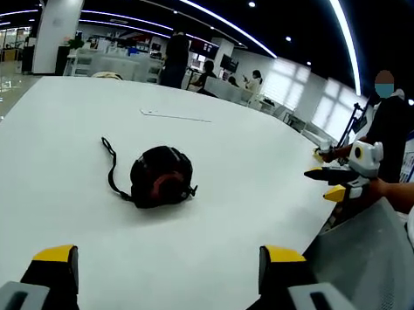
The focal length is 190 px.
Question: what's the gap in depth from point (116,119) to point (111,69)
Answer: Point (111,69) is 0.615 meters farther back.

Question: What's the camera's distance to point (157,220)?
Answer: Roughly 0.237 meters from the viewpoint.

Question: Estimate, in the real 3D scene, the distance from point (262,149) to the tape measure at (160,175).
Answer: Somewhere around 0.575 meters.

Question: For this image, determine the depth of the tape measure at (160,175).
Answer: The tape measure at (160,175) sits about 0.224 meters away.

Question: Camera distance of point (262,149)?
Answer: 0.722 meters, roughly.

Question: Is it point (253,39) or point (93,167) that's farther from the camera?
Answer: It's point (253,39).

